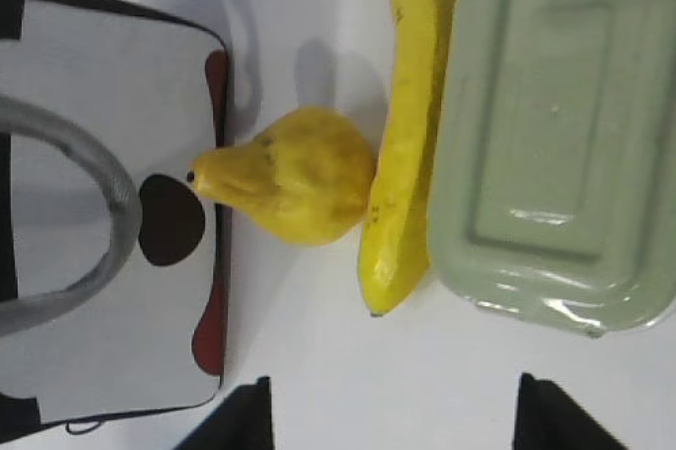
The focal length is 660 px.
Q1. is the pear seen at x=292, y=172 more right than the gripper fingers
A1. No

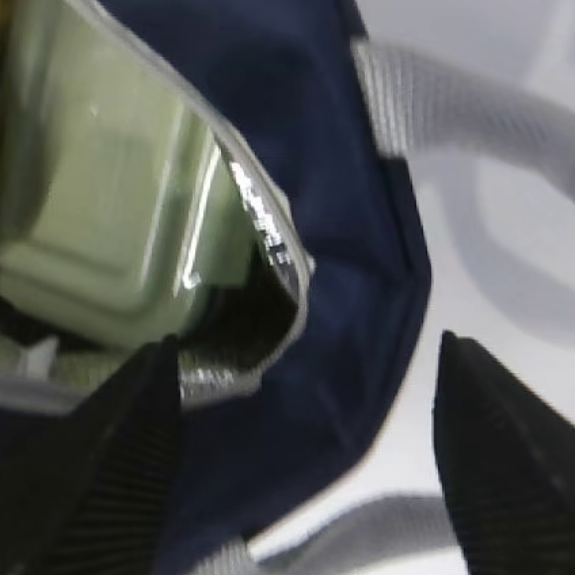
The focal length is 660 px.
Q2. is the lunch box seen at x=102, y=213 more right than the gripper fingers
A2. No

